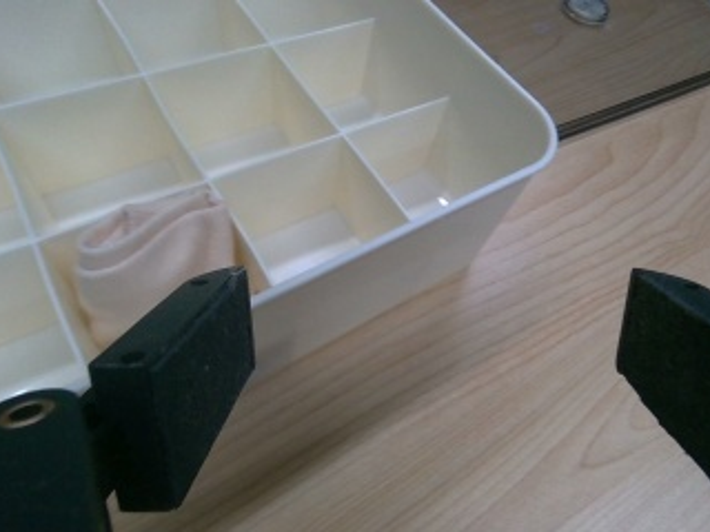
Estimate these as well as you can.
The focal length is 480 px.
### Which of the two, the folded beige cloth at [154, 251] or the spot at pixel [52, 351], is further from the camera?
the spot at pixel [52, 351]

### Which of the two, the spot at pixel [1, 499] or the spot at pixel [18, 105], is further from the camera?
the spot at pixel [18, 105]

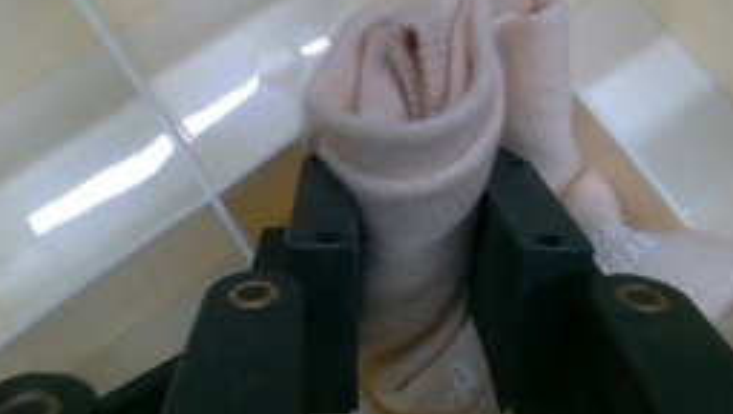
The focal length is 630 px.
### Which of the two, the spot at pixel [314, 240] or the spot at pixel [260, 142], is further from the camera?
the spot at pixel [260, 142]

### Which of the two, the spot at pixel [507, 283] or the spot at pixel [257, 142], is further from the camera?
the spot at pixel [257, 142]

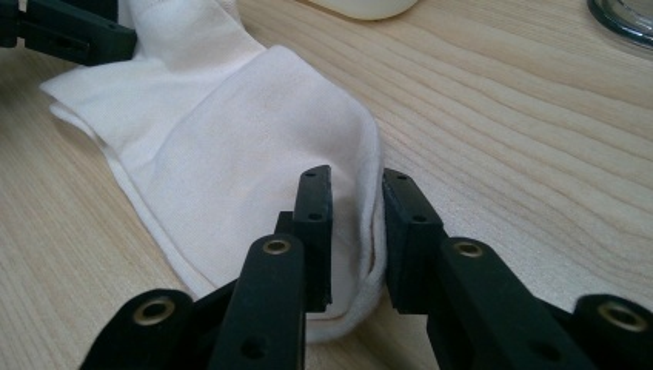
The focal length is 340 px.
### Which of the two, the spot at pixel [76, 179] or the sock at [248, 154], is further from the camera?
the spot at pixel [76, 179]

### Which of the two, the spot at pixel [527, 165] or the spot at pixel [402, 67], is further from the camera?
the spot at pixel [402, 67]

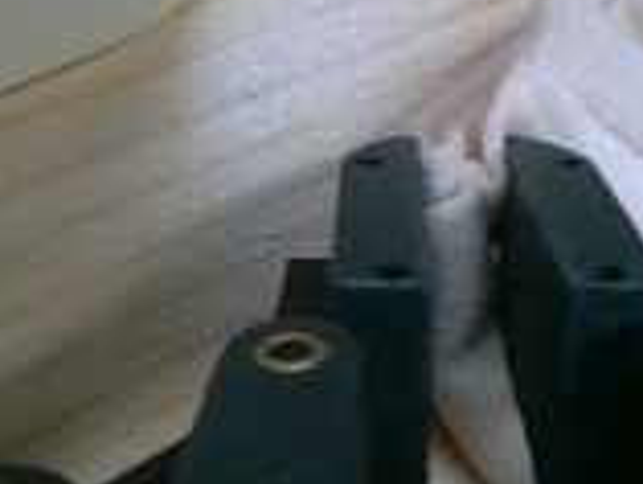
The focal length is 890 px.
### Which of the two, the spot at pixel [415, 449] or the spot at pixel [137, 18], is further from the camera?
the spot at pixel [137, 18]

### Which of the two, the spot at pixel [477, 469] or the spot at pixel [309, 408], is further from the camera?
the spot at pixel [477, 469]

